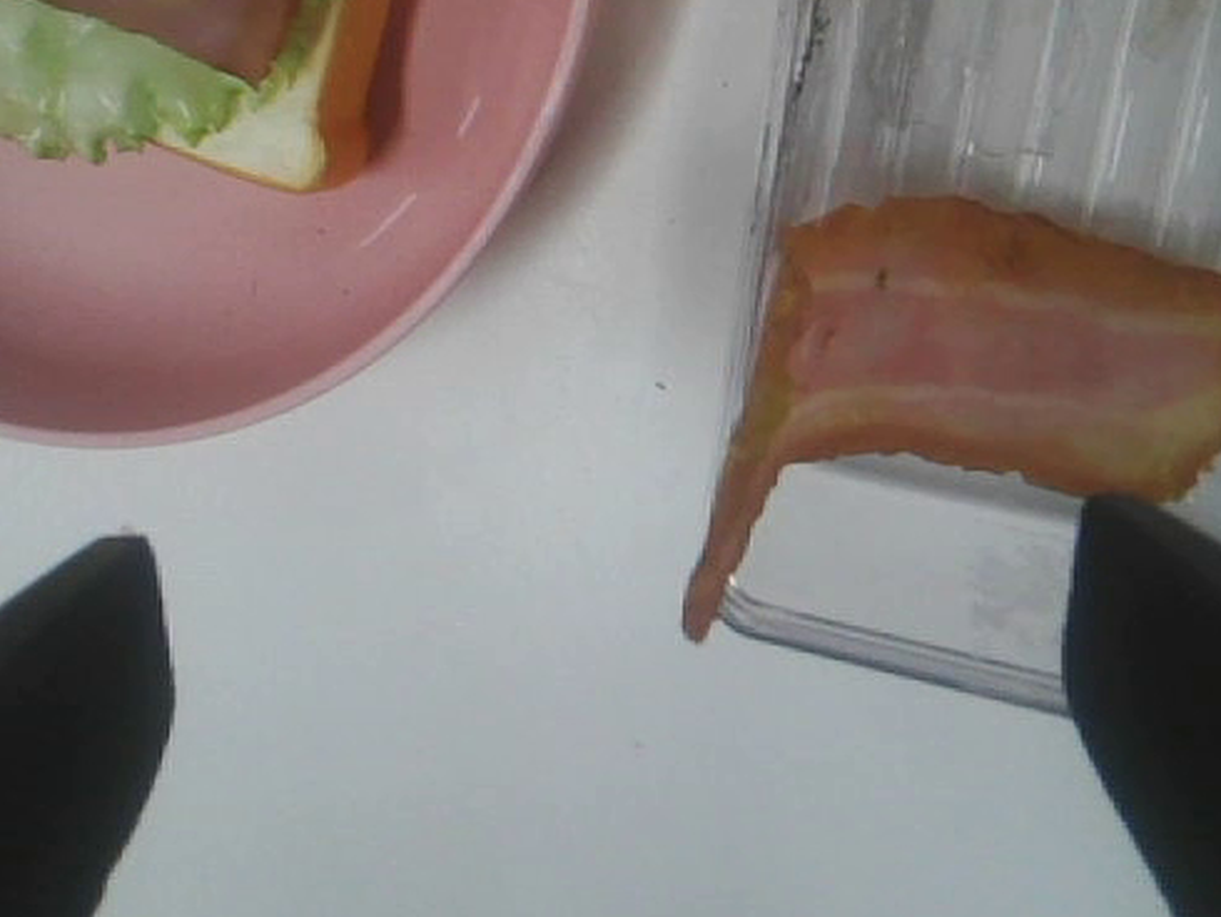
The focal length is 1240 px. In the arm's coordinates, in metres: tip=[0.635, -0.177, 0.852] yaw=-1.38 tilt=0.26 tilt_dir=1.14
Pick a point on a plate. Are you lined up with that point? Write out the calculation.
Plate: pixel (133, 300)
Going straight down, the gripper lands at: (711, 331)
Gap right in the image ≈ -0.112 m
Gap up in the image ≈ 0.001 m
Image right, in the arm's axes = (cos(yaw), sin(yaw)) = (cos(-1.38), sin(-1.38)) = (0.190, -0.982)
Image up, in the arm's axes = (-sin(yaw), cos(yaw)) = (0.982, 0.190)
Move = gap right × image right + gap up × image up = -0.112 × (0.190, -0.982) + 0.001 × (0.982, 0.190) = (-0.020, 0.110) m
Goal = tip + move = (0.635, -0.177) + (-0.020, 0.110) = (0.615, -0.067) m
Length of the move = √((-0.020)² + 0.110²) = 0.112 m
Lined up (within 0.02 m)? 0.112 ≥ 0.02, so no
